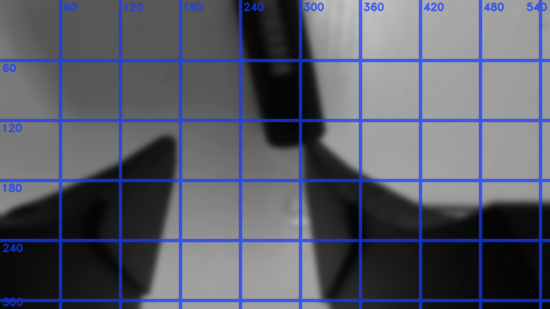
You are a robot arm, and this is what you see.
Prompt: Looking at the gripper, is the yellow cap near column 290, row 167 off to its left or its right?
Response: right

